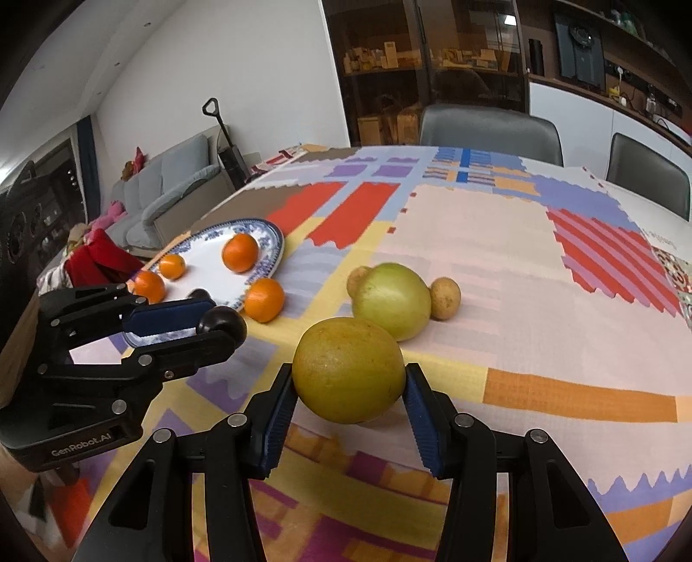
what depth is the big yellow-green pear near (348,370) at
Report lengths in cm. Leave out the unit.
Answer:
9.4
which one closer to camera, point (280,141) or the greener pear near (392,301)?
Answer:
greener pear near (392,301)
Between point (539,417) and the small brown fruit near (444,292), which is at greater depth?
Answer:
small brown fruit near (444,292)
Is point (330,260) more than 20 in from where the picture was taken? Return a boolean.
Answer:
false
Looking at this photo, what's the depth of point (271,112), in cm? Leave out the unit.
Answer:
144.3
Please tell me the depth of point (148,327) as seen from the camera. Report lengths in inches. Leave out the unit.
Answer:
4.8
